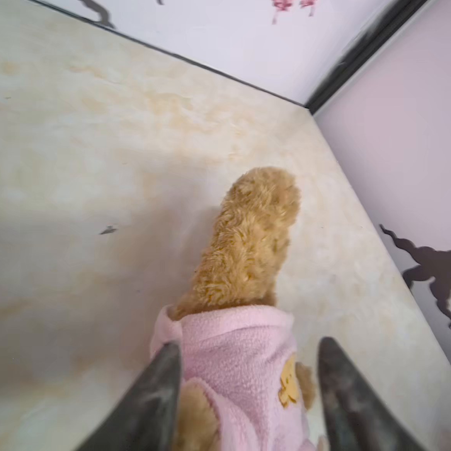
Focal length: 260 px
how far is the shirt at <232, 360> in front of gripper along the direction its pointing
I'd say 1.5 in.
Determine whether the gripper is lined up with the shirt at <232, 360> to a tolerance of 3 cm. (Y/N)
N.
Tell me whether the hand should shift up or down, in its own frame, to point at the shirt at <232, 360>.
Shift down.
